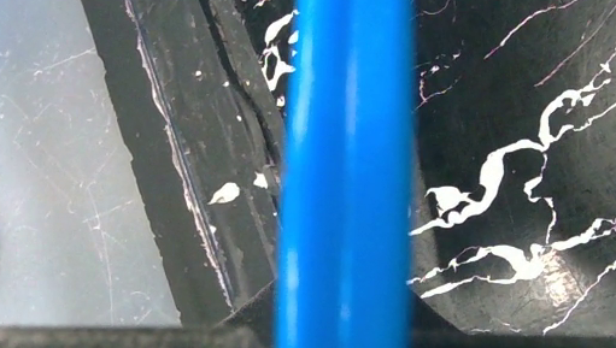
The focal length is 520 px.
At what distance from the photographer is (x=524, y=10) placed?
9.73 inches

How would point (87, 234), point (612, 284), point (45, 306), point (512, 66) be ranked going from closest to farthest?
point (612, 284), point (512, 66), point (87, 234), point (45, 306)

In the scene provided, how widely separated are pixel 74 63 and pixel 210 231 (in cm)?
21.9

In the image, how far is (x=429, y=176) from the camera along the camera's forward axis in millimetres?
278

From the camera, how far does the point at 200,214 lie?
1.262ft

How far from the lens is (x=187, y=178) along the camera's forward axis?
0.392 metres

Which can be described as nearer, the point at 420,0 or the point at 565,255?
the point at 565,255

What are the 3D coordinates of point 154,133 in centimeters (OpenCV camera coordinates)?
(-11.7, -3.2, 41.3)

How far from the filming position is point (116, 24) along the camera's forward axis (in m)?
0.440

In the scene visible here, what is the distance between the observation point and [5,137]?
554 millimetres

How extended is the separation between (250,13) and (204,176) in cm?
11.9

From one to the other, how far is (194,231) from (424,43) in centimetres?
21.4

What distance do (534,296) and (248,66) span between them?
229 mm

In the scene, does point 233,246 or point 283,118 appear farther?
point 233,246

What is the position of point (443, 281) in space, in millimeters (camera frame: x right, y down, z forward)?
(72, 57, 274)

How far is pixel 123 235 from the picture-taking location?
43.8 cm

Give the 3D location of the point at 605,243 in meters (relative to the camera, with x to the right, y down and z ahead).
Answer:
(0.136, 0.032, 0.228)

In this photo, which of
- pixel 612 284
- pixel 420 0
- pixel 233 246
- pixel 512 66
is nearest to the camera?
pixel 612 284

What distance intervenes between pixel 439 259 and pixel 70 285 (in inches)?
14.04

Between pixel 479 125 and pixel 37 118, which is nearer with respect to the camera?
pixel 479 125

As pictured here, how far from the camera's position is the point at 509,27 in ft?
0.825

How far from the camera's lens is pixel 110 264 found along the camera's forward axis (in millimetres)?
449
